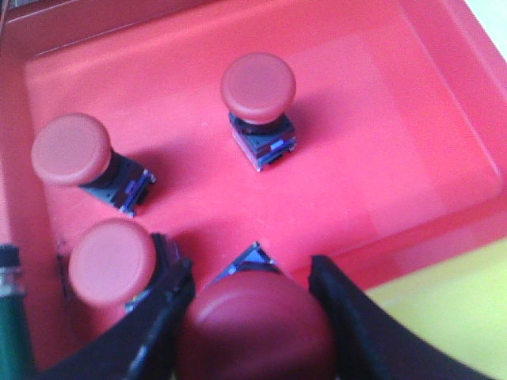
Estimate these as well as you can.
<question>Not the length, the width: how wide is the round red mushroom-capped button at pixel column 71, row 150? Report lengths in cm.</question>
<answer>3.8 cm</answer>
